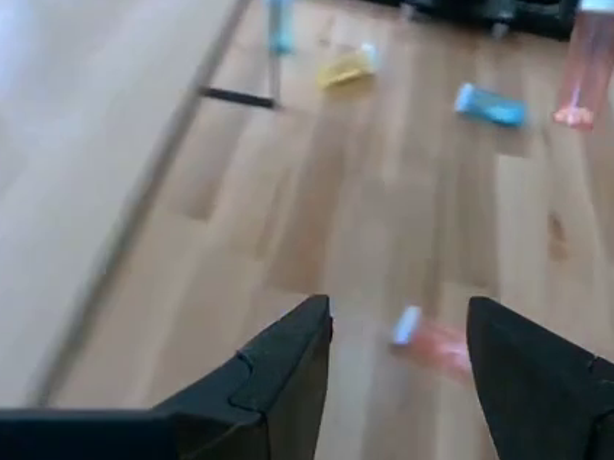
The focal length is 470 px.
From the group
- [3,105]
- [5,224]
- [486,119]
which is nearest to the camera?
[5,224]

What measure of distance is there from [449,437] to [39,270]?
0.778 ft

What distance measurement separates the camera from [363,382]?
0.976 feet

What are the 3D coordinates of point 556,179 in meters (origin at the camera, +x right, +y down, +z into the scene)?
(0.223, -0.046, 0.396)

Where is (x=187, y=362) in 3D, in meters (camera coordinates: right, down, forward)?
(-0.073, 0.083, 0.304)

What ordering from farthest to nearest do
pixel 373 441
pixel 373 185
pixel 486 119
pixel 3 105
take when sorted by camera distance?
1. pixel 486 119
2. pixel 373 185
3. pixel 373 441
4. pixel 3 105

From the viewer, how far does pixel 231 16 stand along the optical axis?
26.1cm

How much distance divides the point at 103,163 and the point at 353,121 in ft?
0.877

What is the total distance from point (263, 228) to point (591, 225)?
0.890 feet

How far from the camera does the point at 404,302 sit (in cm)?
32.8

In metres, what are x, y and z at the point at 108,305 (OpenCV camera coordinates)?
(-0.129, 0.050, 0.324)

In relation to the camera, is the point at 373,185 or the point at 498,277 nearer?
the point at 498,277

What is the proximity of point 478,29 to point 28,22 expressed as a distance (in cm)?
44.1

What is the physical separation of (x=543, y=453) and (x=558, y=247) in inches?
13.11

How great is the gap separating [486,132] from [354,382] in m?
0.266

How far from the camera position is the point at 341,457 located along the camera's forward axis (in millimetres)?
273

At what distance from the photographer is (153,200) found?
37.1 cm

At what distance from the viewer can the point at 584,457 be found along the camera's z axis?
0.190 feet

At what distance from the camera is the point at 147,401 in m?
0.290

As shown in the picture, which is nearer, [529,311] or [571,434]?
[571,434]

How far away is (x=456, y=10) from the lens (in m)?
0.502

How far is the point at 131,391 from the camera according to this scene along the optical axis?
0.963 feet

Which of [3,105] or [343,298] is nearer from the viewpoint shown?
[3,105]
